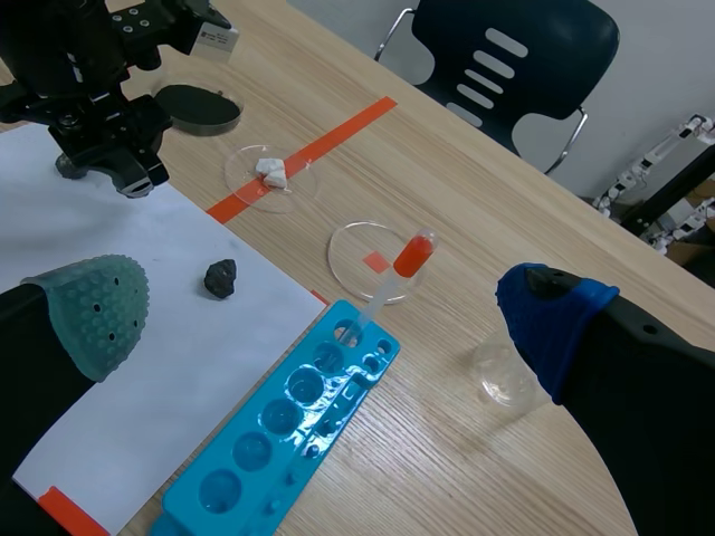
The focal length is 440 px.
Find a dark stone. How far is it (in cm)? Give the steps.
Location: (219, 278)
Edges: (217, 296), (222, 260)
Span in pixels = √((222 − 217)² + (296 − 260)²) = 36 px
Actual span ≈ 2.7 cm
Depth = focal length × actual span ÷ span in pixels = 440 × 2.7 ÷ 36 = 33.0 cm
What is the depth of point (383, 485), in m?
0.293
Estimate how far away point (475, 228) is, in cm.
48.0
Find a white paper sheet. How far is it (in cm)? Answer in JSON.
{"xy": [205, 351], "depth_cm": 30.5}
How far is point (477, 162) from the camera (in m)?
0.558
